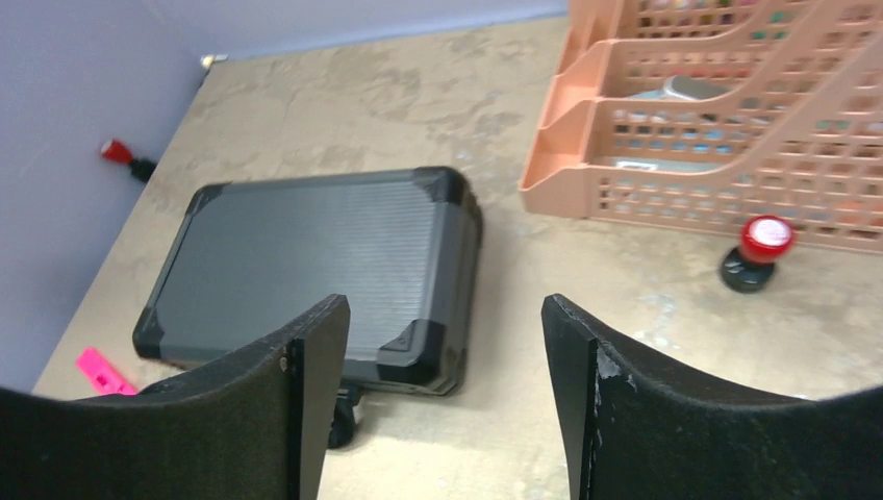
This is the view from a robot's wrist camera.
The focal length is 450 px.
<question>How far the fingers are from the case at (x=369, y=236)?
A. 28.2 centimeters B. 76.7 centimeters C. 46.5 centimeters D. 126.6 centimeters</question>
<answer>A</answer>
